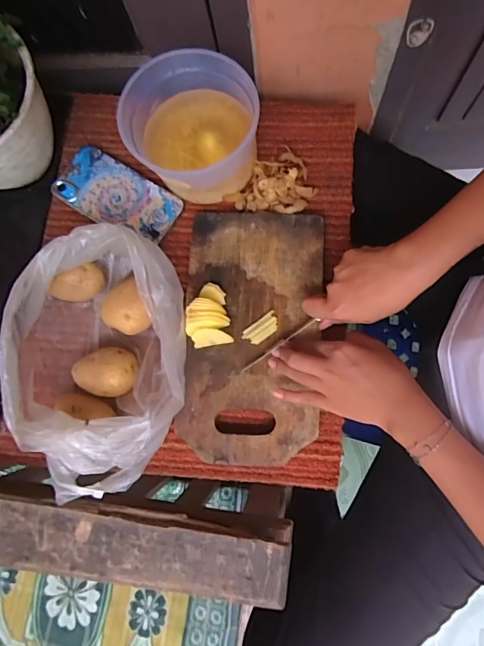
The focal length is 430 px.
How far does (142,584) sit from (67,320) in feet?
0.924

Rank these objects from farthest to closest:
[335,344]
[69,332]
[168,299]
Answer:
[69,332], [168,299], [335,344]

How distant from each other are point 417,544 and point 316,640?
5.35 inches

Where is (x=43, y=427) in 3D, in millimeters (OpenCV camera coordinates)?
(-182, 93, 438)

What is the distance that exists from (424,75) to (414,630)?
725 mm

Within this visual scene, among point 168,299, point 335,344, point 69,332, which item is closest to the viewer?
point 335,344

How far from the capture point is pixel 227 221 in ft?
1.605

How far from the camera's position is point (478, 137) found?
2.618 feet

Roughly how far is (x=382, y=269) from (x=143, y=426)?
26.3cm

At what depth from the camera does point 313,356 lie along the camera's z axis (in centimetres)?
41.7

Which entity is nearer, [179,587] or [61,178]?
[179,587]

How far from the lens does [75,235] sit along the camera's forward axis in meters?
0.425

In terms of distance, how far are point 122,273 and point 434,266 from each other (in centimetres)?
34.7

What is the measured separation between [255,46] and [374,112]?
0.223 metres

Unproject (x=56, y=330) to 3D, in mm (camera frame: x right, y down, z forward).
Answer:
(-208, 1, 521)

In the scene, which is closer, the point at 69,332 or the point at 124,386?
the point at 124,386

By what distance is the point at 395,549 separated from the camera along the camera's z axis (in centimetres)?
42.1

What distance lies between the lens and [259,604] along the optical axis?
1.379 feet

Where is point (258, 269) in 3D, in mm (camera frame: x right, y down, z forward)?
(22, -65, 480)

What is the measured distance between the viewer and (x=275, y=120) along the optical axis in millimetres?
513

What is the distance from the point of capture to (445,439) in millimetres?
346

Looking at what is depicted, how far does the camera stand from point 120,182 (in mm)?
523
